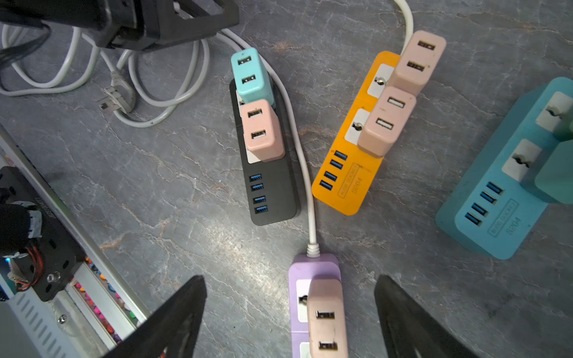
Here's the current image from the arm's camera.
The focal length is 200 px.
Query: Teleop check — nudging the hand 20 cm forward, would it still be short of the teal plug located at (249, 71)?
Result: Nope
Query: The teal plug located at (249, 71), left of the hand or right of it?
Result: Left
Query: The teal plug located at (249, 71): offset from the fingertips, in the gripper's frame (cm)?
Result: 3.2 cm to the left, then 8.2 cm up, then 13.5 cm forward
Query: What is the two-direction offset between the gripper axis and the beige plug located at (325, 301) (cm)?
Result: 2.7 cm to the right, then 5.1 cm down
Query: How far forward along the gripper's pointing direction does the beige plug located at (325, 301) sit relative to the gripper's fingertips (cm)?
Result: 2.6 cm
